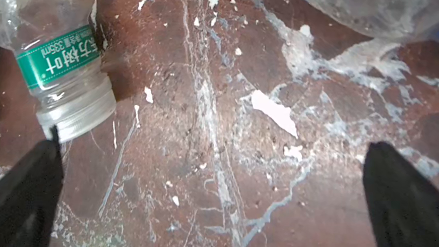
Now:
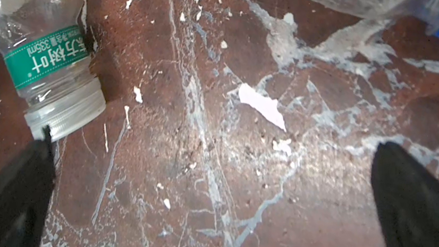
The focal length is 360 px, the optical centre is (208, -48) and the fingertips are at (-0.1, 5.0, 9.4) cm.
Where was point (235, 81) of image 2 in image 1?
[248, 87]
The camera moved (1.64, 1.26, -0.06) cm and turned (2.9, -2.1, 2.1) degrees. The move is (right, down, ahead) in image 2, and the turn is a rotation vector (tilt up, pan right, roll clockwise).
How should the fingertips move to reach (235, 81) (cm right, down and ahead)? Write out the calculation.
Match in image 1: (248, 87)
Lens distortion: small
Without the rotation = (248, 87) rotated by (-2.9, 2.1, -2.1) degrees = (268, 107)
Disparity in x = 268 − 235 = 33 px
Pixels from centre = 268 − 208 = 60 px
Depth = (focal length × move right − pixels from centre × move ahead) / disparity = (360 × 1.64 − 60 × (-0.06)) / 33 = (590.4 − (-3.6)) / 33 = 594 / 33 = 18.0 cm
Right of the camera ≈ 1.4 cm
Down from the camera ≈ 6.0 cm
Offset = (right, down, depth) − fingertips = (1.4, 6.0, 18.0) − (-0.1, 5.0, 9.4) = (1.5, 1.0, 8.6) cm
Is that point where the fingertips would close? no
